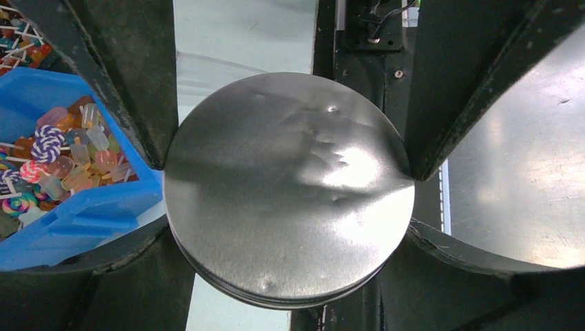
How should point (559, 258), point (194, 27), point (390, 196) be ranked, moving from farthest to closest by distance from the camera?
point (194, 27) → point (559, 258) → point (390, 196)

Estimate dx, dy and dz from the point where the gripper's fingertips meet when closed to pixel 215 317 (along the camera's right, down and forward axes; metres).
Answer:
(-0.080, 0.140, 0.157)

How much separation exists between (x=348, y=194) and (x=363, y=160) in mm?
13

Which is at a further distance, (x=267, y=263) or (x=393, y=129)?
(x=393, y=129)

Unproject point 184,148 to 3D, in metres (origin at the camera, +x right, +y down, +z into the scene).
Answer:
(-0.036, -0.006, 0.096)

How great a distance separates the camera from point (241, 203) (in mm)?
89

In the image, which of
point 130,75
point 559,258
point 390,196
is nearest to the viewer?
point 130,75

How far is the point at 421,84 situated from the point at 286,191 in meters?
0.05

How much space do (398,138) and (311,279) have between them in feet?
0.18

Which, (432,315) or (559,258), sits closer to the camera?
(432,315)

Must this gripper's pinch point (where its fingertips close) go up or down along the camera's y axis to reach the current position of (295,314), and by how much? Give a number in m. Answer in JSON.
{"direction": "down", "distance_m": 0.136}

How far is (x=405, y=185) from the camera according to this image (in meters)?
0.10

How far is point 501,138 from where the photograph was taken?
0.33 m

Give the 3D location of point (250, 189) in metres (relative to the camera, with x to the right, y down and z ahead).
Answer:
(-0.013, 0.007, 0.091)

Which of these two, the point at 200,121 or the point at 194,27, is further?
the point at 194,27

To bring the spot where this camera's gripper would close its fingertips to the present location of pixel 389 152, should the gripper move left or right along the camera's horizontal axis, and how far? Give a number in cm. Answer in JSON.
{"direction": "right", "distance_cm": 3.4}

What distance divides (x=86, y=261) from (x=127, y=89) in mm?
42

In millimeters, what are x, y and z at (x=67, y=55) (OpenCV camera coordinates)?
(-47, -23, 61)

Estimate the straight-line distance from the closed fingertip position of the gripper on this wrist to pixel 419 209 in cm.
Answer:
21.4

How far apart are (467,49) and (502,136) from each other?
32.3cm

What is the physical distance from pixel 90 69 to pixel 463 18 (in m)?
0.09

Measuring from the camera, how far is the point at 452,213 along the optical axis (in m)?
0.31

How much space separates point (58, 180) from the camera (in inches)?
12.20

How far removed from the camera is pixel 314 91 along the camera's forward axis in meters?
0.11

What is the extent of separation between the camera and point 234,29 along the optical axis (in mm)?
394

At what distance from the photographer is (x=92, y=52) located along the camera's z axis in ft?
0.20

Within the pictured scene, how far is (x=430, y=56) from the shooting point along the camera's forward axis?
0.283ft
